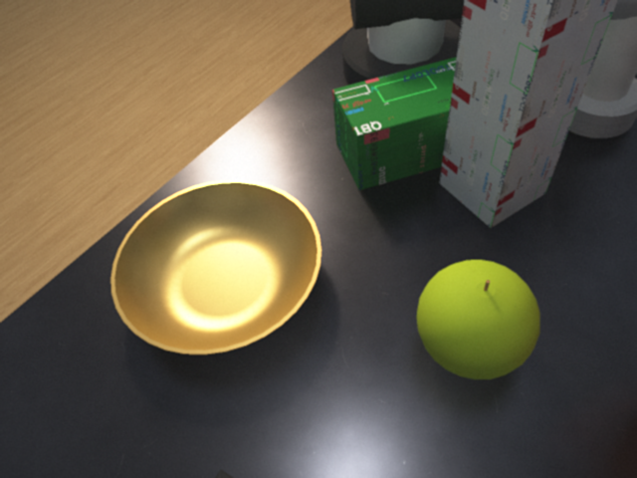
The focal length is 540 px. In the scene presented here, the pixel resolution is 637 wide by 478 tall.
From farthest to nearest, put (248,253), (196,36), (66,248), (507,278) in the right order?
(196,36) → (66,248) → (248,253) → (507,278)

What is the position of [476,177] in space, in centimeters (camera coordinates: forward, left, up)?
(45.6, -13.4, 5.2)

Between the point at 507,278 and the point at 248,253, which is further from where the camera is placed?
the point at 248,253

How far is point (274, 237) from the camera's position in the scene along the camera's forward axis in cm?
47.8

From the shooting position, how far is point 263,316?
43.0 cm

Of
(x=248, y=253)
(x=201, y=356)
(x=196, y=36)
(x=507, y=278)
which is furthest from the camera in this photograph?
(x=196, y=36)

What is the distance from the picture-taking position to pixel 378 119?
0.470 meters

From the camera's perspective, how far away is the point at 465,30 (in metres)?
0.381

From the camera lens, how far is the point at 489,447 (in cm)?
36.3

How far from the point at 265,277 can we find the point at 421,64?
0.289 metres

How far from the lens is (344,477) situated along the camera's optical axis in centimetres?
36.0

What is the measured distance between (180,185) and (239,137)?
0.085 meters

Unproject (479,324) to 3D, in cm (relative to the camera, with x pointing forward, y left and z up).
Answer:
(34.1, -10.2, -5.4)

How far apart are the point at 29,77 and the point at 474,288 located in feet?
6.672

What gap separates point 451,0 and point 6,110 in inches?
69.85

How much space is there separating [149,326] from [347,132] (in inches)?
9.41

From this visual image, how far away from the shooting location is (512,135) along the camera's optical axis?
393 millimetres

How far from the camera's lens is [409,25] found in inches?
21.12

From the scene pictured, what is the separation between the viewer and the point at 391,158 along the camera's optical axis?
49.4 centimetres

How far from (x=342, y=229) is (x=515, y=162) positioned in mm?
157

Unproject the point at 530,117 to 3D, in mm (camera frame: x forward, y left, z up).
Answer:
(383, -150, 87)

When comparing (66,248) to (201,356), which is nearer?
(201,356)
